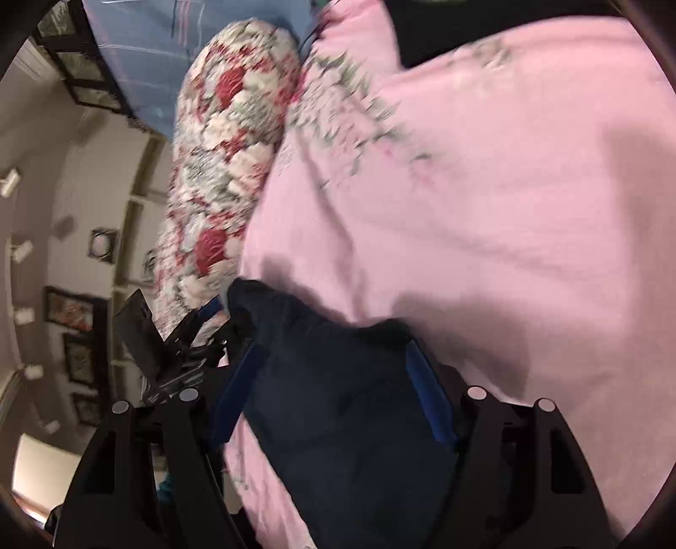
Is it the pants at (338, 414) or the surface at (219, 155) that's farther from the camera?
Answer:
the surface at (219, 155)
Is it the surface at (415, 237) or the surface at (321, 88) that's farther from the camera?
Answer:
the surface at (321, 88)
Is it the surface at (160, 210) or the surface at (428, 298) that's farther from the camera?
Answer:
the surface at (160, 210)
Is it the surface at (149, 133) or the surface at (497, 248) that's farther from the camera?
Answer:
the surface at (149, 133)
